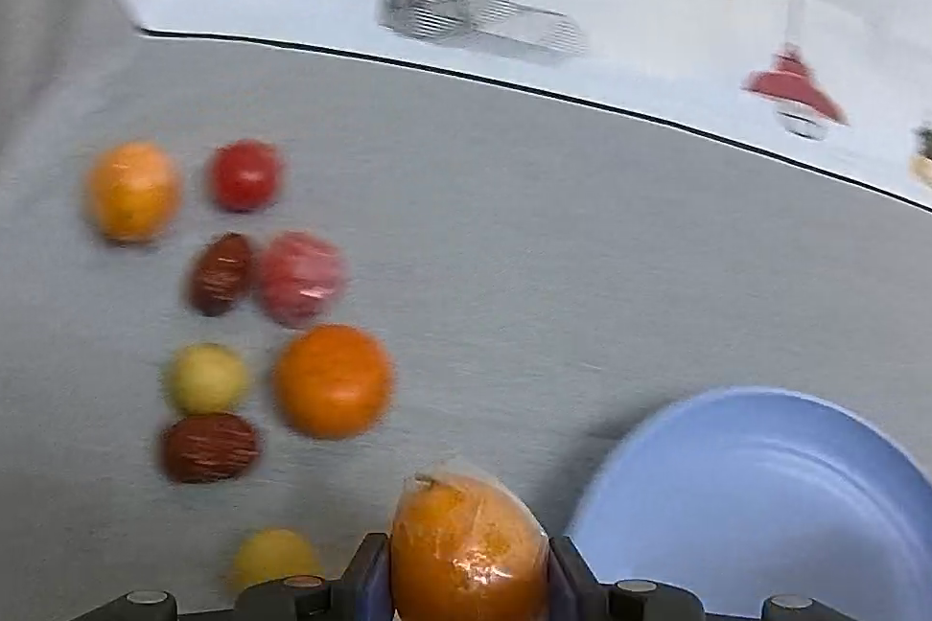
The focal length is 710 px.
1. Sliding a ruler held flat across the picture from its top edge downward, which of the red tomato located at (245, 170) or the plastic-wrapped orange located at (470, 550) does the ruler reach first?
The red tomato
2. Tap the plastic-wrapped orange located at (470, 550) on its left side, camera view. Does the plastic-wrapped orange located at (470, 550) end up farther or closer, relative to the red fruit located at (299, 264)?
Farther
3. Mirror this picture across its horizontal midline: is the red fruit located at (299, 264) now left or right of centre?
Left
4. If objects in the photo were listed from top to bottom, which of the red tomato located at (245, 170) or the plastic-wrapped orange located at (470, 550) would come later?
The plastic-wrapped orange
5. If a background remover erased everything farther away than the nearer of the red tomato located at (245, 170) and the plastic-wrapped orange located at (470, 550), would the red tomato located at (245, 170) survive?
No
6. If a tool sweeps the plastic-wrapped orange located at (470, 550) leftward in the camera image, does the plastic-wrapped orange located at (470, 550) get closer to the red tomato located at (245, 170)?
Yes
